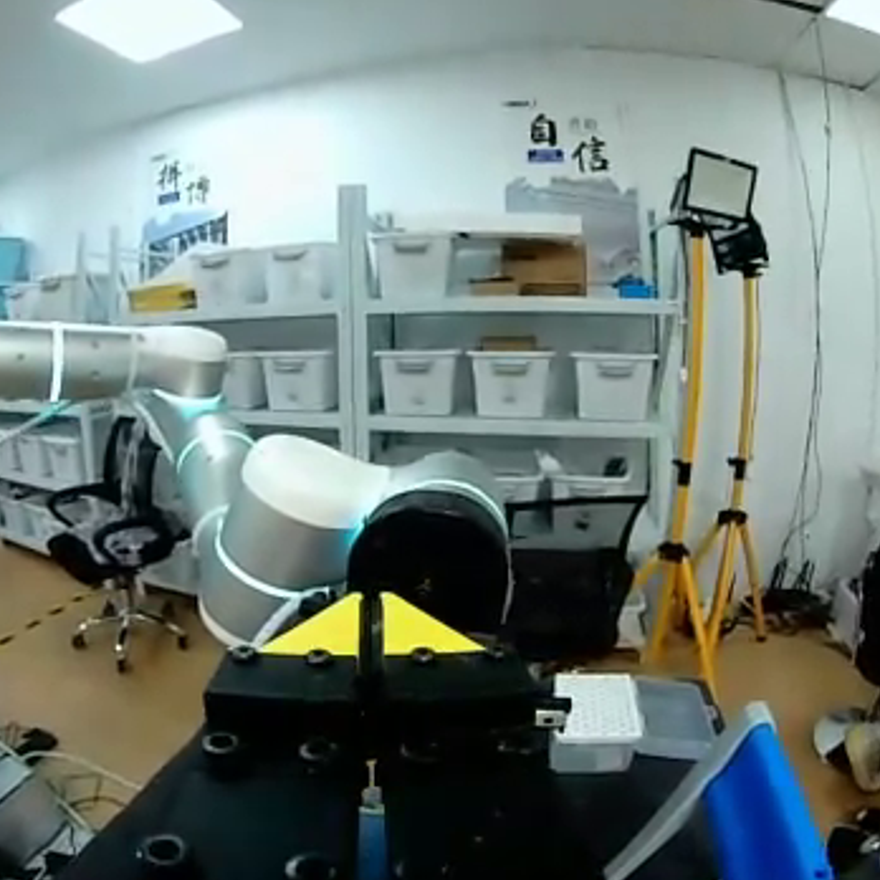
The small white box @ [418, 378]: how wide, in centimetres? Reply in plain English. To fit around the small white box @ [418, 378], the fingers should spread 25 centimetres.
Range to the small white box @ [418, 378], in centimetres? Reply in plain English. The photo places the small white box @ [418, 378] at a depth of 185 centimetres.
